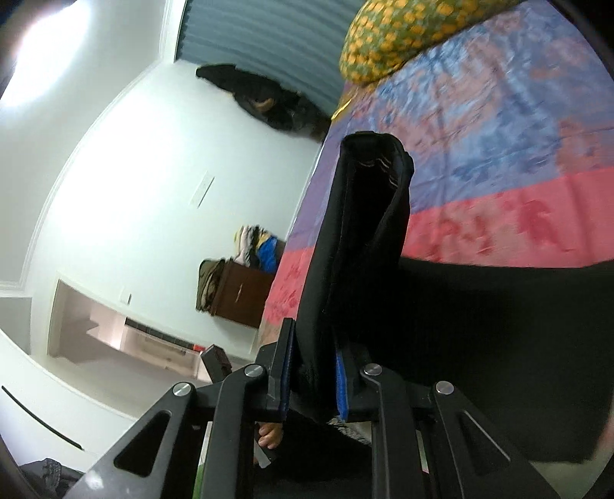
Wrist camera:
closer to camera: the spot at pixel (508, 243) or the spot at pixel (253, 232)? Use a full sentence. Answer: Checking the spot at pixel (508, 243) against the spot at pixel (253, 232), the one with less depth is the spot at pixel (508, 243).
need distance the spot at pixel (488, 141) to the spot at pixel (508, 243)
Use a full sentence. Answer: The real-world distance between the spot at pixel (488, 141) and the spot at pixel (508, 243) is approximately 18.5 cm.
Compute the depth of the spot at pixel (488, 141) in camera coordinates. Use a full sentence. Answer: Seen from the camera, the spot at pixel (488, 141) lies at a depth of 24.7 cm.
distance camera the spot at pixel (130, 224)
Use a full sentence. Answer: The spot at pixel (130, 224) has a depth from the camera of 161.6 cm.
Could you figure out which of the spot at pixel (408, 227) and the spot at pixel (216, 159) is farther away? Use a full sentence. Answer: Out of the spot at pixel (408, 227) and the spot at pixel (216, 159), the one further from the camera is the spot at pixel (216, 159).
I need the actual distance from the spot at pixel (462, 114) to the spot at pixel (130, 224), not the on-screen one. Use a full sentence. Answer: The spot at pixel (462, 114) and the spot at pixel (130, 224) are 227.8 cm apart.
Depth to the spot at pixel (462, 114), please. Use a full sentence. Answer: The spot at pixel (462, 114) lies at roughly 30.8 cm from the camera.
